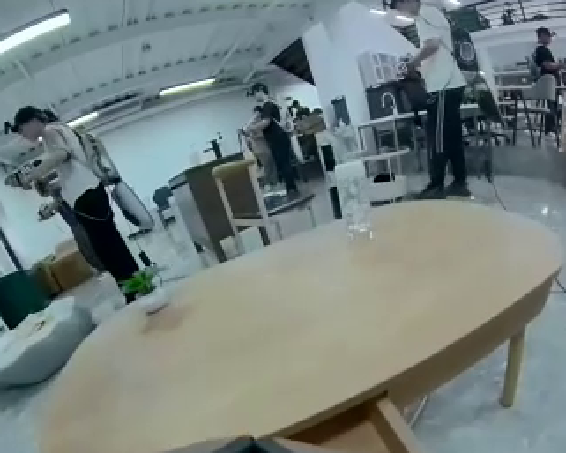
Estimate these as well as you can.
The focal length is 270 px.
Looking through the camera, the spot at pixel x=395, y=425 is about 20.2 cm away.
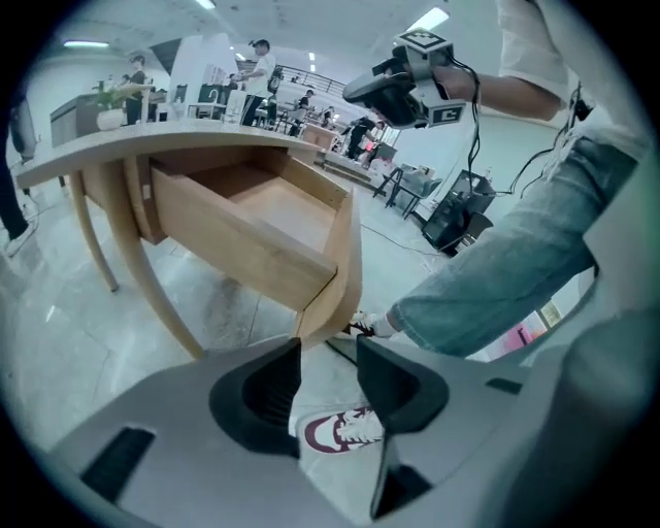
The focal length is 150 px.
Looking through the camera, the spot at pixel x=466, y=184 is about 149.2 cm away.
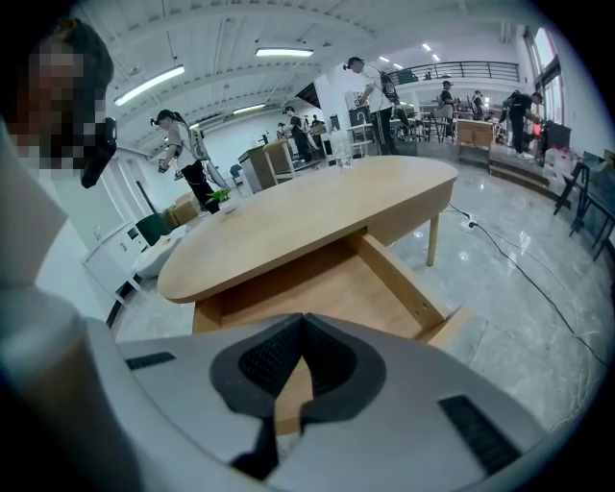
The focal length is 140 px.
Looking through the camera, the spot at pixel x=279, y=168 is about 182.2 cm away.
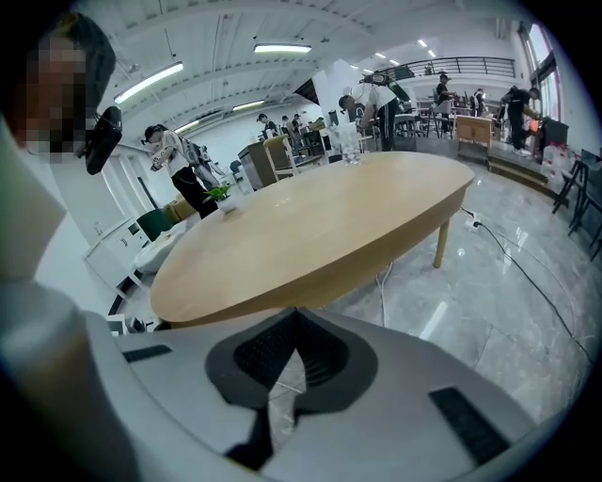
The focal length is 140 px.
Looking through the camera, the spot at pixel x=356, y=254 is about 16.4 cm away.
